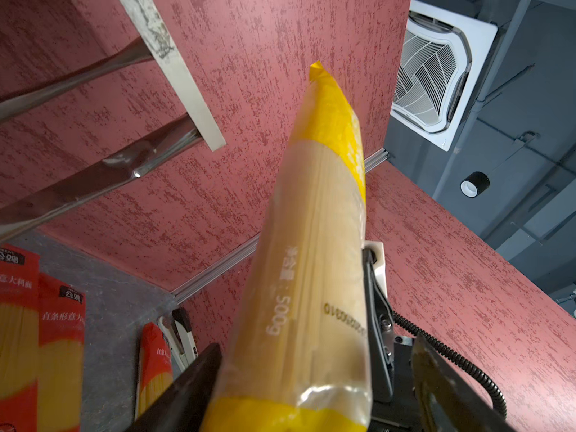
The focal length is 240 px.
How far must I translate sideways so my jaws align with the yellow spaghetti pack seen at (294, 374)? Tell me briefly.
Roughly 0.006 m left for the yellow spaghetti pack seen at (294, 374).
